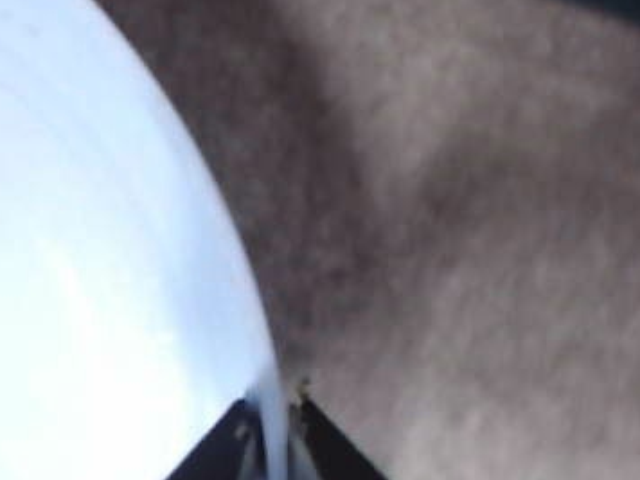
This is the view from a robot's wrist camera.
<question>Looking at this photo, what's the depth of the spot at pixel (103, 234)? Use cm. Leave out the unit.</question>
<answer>14.2</answer>
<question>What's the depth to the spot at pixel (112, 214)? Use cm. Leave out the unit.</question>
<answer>14.0</answer>
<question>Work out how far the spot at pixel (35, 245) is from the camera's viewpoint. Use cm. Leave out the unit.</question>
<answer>14.6</answer>
